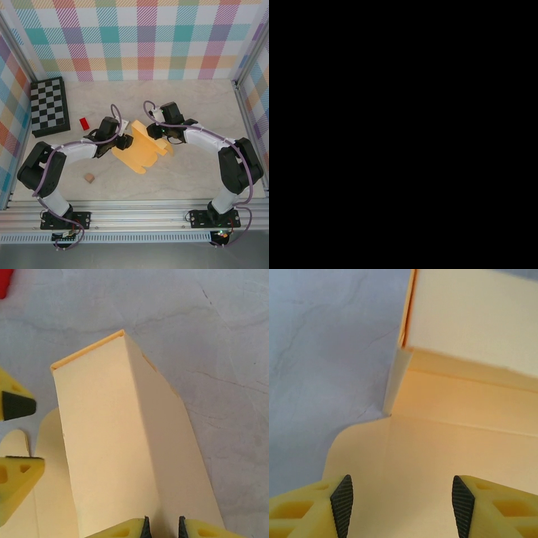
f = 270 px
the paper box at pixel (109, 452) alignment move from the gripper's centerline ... left 2.2 cm, then up 1.7 cm
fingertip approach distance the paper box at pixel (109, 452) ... 2.6 cm
